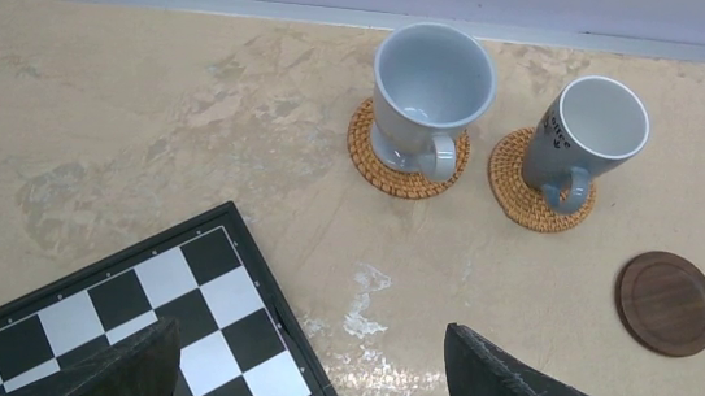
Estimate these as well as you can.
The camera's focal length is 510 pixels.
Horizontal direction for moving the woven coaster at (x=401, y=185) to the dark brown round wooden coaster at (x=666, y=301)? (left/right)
Right

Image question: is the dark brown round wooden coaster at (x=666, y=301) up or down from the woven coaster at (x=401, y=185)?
Down

